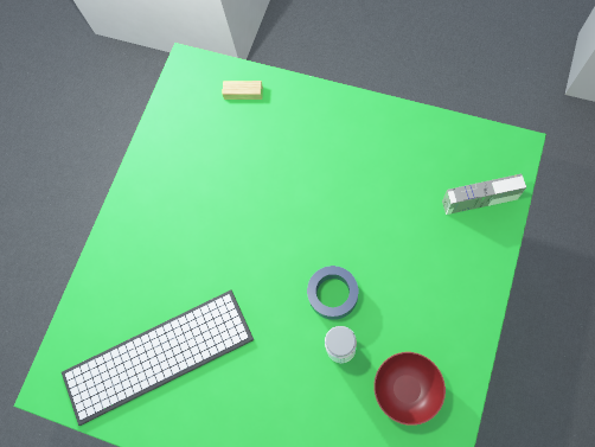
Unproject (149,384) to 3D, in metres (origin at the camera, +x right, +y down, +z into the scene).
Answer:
(-0.333, 0.363, 1.391)

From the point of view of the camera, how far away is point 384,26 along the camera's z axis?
258.7cm

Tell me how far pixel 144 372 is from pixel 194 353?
12.3 cm

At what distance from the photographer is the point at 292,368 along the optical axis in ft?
4.58

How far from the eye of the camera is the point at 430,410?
131.3 centimetres

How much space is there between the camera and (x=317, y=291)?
1437 mm

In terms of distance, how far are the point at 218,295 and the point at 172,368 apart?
0.630ft

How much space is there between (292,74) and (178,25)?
96.5 centimetres

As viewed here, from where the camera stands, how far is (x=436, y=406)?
1308 mm

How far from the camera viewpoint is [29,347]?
2285 millimetres

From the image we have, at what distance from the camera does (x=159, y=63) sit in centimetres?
261.8

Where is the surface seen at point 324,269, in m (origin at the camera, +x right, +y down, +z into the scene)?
(0.061, 0.106, 1.408)

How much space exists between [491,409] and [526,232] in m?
0.65

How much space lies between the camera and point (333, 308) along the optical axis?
4.527 feet

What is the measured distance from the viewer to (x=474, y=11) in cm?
257.6

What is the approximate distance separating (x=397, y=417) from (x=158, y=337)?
1.856 feet

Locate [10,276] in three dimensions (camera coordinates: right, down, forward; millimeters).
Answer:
(-1113, 207, 2376)

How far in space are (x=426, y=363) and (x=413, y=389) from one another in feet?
0.22
